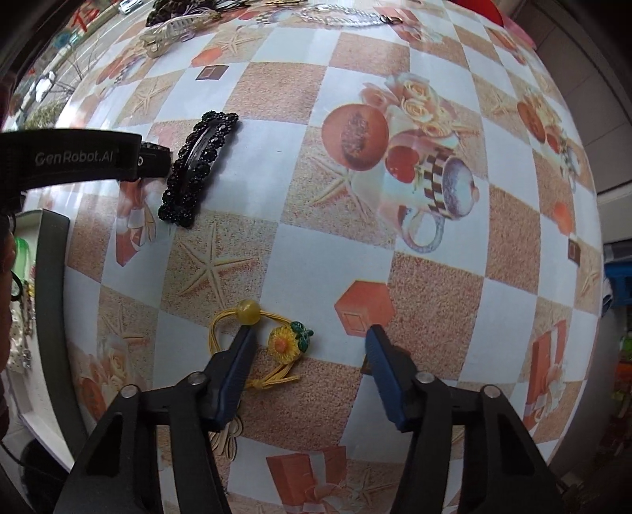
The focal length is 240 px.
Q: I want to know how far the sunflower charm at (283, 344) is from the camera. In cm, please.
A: 11.8cm
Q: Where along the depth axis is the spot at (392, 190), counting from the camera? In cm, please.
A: 13.0cm
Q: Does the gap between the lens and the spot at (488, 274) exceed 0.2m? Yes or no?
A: no
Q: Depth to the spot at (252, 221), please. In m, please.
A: 0.131m
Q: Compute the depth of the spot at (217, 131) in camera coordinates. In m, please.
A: 0.127m
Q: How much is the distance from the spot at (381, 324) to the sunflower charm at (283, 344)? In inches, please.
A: 2.1in
